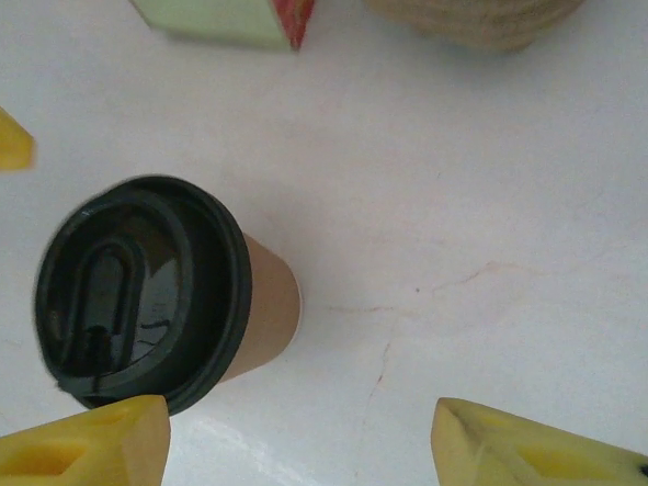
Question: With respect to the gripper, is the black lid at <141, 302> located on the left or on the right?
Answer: I'd say left.

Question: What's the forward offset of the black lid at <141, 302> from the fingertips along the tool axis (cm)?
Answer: 5.1 cm from the fingertips.

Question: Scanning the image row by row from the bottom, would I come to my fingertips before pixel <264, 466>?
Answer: No.

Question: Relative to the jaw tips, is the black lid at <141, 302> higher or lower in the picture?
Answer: The black lid at <141, 302> is higher in the picture.

